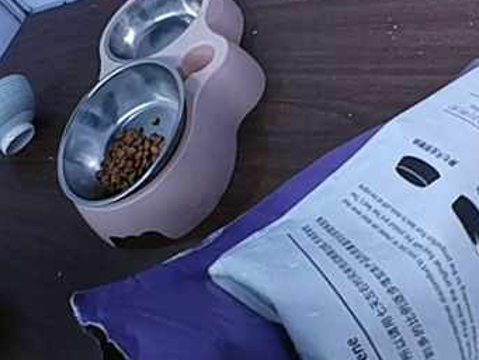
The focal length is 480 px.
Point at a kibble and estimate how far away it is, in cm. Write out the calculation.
Location: (134, 149)
Edge pixels: (103, 189), (146, 135)
Size in pixels = sqrt((146 - 103)^2 + (189 - 135)^2) = 69 px
True size ≈ 6.1 cm
Distance from the camera = focal length * true size / size in pixels = 480 * 6.1 / 69 = 42.4 cm
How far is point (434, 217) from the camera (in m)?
0.131
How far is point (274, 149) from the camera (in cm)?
38.5
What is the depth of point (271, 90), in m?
0.420
